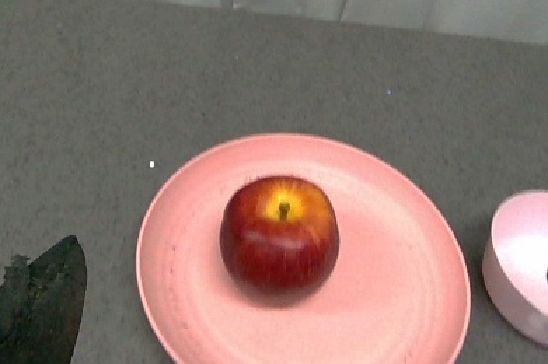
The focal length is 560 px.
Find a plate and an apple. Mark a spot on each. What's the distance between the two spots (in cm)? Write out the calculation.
Plate: at (373, 326), depth ≈ 37.7 cm
Apple: at (279, 233), depth ≈ 33.5 cm
Gap across the image ≈ 9.5 cm
Depth gap = 37.7 - 33.5 = 4.2 cm
Distance = √(gap across the image² + depth gap²) = √(9.5² + 4.2²) = 10.4 cm
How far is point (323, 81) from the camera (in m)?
0.573
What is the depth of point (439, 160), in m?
0.514
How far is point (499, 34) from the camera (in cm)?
67.6
